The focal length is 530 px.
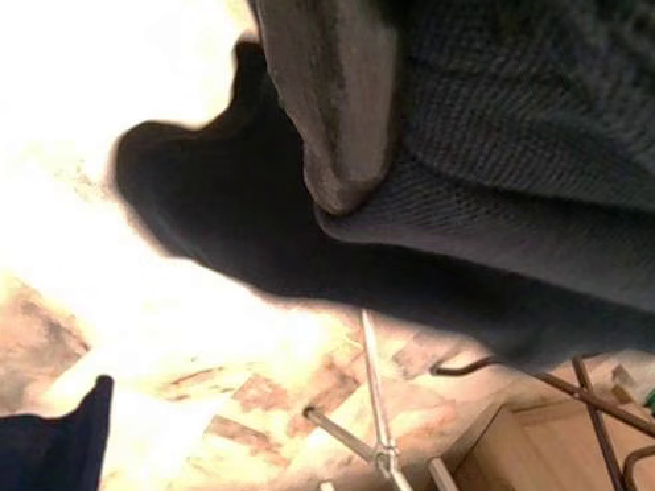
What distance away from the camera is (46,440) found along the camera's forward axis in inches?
33.89

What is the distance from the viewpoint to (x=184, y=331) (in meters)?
1.020

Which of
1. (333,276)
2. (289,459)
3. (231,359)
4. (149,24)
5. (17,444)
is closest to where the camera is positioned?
(333,276)

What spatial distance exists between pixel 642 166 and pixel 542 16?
0.023m

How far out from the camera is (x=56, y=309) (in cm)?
90.5

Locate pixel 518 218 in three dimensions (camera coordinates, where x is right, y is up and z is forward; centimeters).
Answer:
(2.9, 0.4, 7.7)

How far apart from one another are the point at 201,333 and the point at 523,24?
1.032 meters

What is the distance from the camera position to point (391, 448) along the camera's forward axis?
0.989 metres

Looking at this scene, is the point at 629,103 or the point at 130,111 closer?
the point at 629,103

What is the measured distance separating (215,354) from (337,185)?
1.062m

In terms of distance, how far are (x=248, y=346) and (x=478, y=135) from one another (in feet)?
3.545

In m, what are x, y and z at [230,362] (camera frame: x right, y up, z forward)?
(-0.201, -0.246, 1.116)

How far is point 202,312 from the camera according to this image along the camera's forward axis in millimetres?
1005

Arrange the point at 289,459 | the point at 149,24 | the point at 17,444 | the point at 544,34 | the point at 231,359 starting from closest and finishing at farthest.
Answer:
the point at 544,34 → the point at 149,24 → the point at 17,444 → the point at 231,359 → the point at 289,459

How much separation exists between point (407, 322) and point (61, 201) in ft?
2.613

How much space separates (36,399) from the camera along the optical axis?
1.007m

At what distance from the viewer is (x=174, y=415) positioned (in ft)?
3.822

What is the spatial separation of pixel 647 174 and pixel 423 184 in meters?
0.029

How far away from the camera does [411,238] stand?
0.257 ft

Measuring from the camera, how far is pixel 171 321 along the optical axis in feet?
3.263

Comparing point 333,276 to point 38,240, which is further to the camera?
point 38,240

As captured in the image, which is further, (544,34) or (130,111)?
(130,111)

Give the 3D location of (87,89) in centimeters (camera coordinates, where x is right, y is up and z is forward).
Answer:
(-31.6, 20.8, 71.5)
